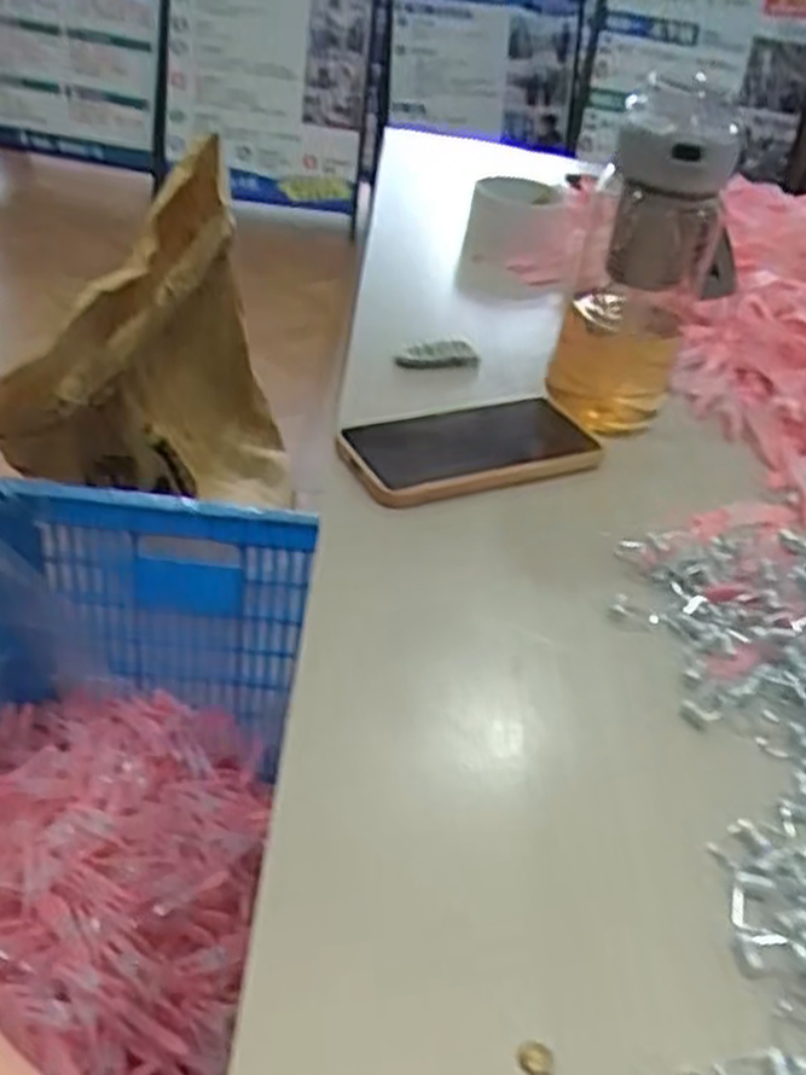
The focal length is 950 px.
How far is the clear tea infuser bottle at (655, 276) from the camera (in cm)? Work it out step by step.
Edges: (693, 75), (598, 437)
Physical span ≈ 23.5 cm
Span in pixels = √((693 − 598)² + (437 − 75)²) = 374 px
Depth = focal length × physical span ÷ span in pixels = 950 × 23.5 ÷ 374 = 59.7 cm
